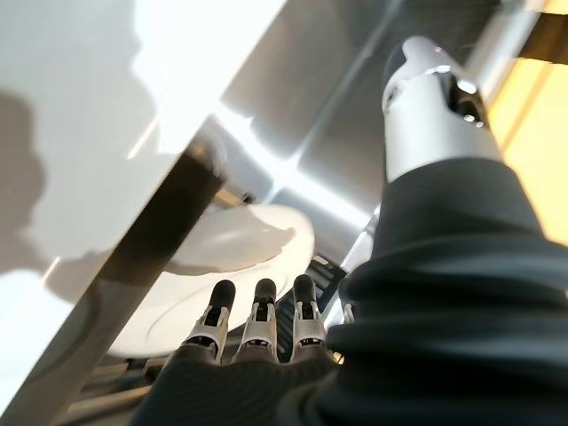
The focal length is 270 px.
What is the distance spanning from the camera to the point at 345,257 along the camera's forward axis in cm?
40.7

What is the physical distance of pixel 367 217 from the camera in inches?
16.41

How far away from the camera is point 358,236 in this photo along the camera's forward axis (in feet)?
1.348

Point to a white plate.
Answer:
[233, 257]

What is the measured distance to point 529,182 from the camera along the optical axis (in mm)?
494
